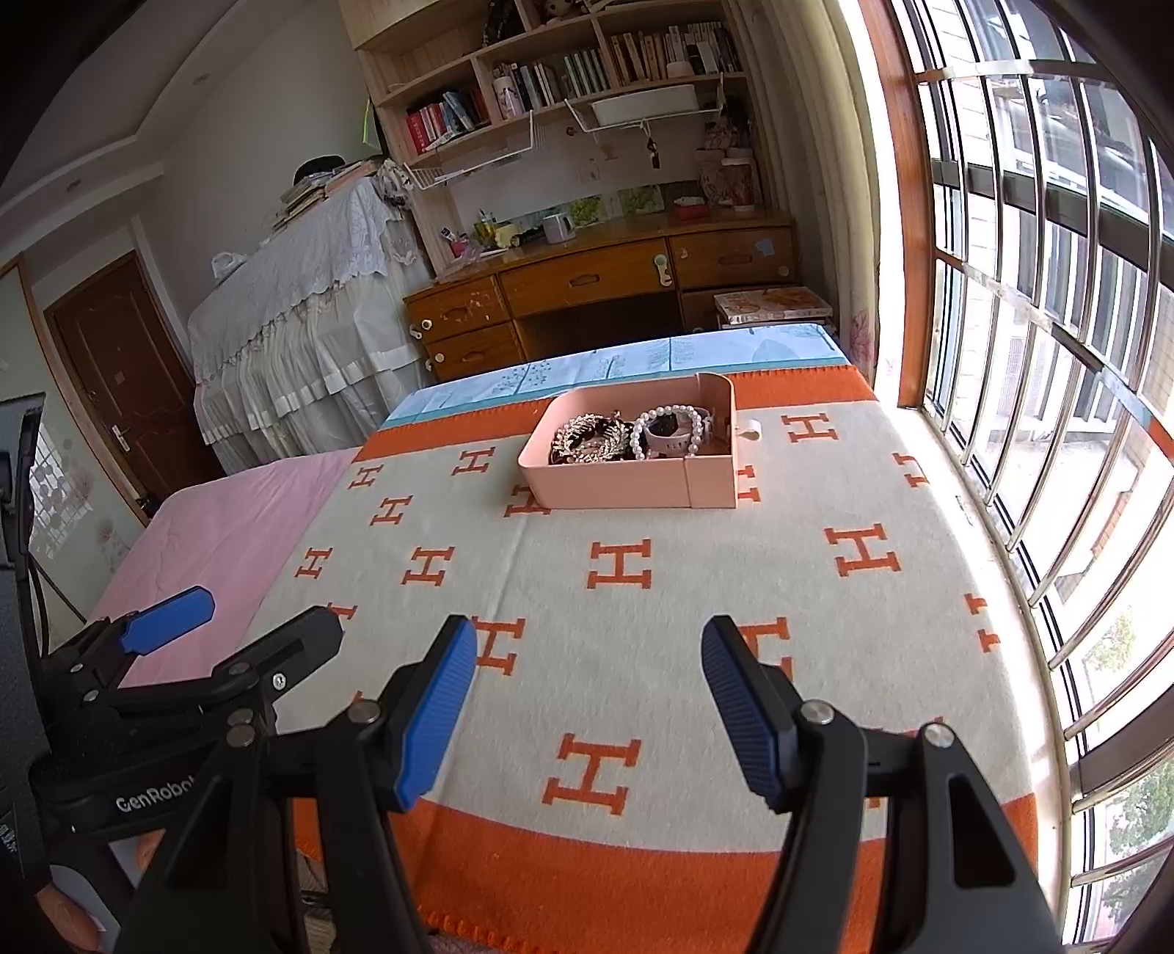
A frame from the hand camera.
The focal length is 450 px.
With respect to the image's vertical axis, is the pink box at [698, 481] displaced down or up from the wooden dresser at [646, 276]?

down

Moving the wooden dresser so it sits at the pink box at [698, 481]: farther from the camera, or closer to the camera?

closer

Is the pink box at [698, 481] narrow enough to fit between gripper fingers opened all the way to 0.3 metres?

yes

